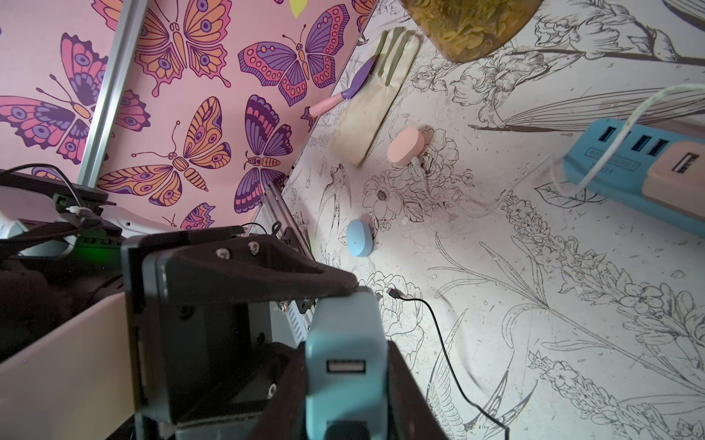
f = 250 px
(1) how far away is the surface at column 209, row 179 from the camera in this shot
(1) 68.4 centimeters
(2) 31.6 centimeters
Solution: 1
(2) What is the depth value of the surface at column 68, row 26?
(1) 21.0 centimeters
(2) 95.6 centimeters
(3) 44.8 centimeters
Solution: 3
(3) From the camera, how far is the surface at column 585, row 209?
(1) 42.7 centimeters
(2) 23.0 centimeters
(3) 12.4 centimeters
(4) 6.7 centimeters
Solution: 2
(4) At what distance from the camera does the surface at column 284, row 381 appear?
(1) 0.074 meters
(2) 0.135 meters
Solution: 1
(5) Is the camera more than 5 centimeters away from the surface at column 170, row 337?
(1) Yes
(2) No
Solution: 1
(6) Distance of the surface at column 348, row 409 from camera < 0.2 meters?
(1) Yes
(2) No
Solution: 1
